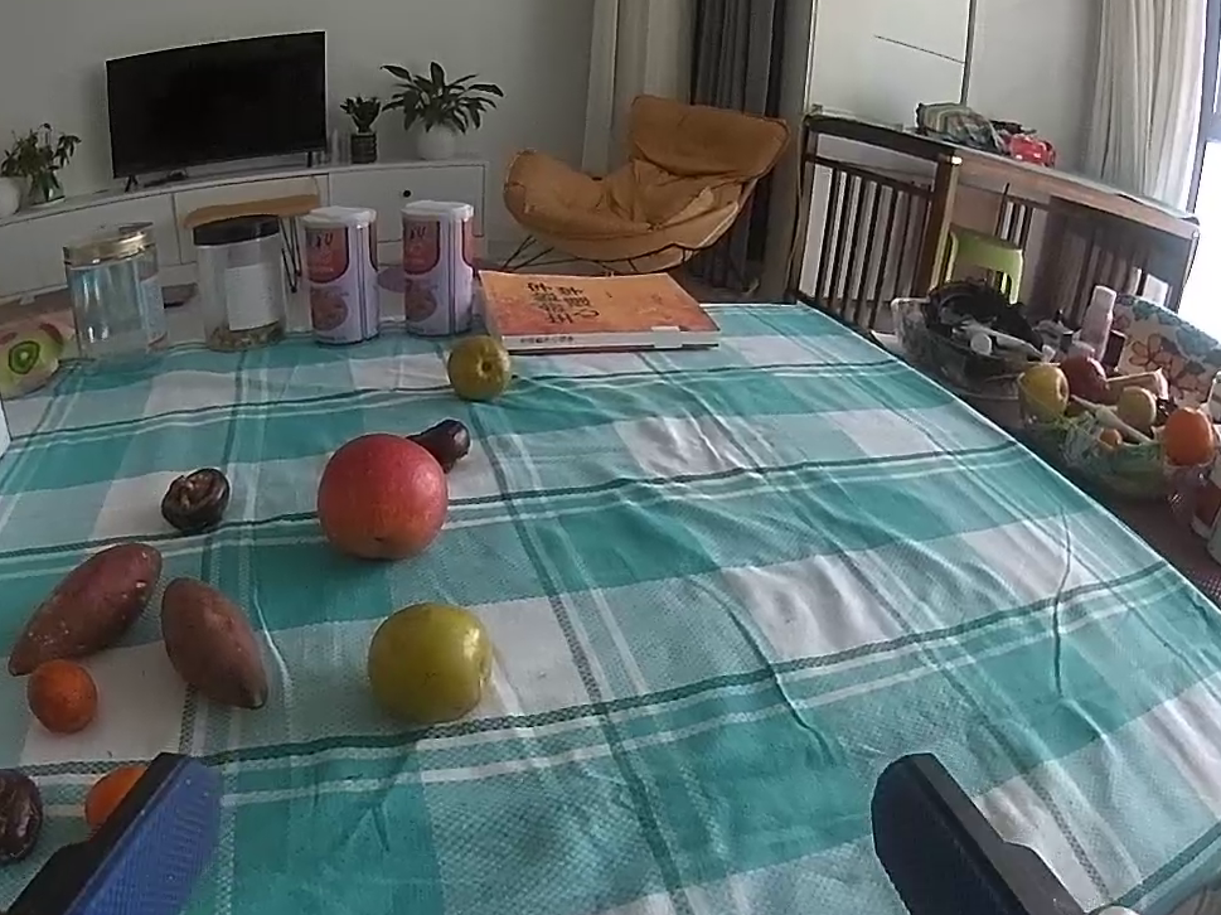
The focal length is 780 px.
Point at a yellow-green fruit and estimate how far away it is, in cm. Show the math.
Pixel: (427, 656)
Opposite edges: (368, 664), (490, 664)
Apparent size = 490 - 368 = 122 px
True size ≈ 4.9 cm
Depth = focal length × true size / apparent size = 780 × 4.9 / 122 = 31.3 cm
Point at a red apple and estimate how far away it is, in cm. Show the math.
Pixel: (378, 484)
Opposite edges: (318, 496), (446, 496)
Apparent size = 446 - 318 = 128 px
True size ≈ 6.5 cm
Depth = focal length × true size / apparent size = 780 × 6.5 / 128 = 39.6 cm
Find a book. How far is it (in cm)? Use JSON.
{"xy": [532, 308], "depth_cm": 68.2}
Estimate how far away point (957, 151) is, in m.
1.60
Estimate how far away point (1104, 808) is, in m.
0.26
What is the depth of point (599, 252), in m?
1.92
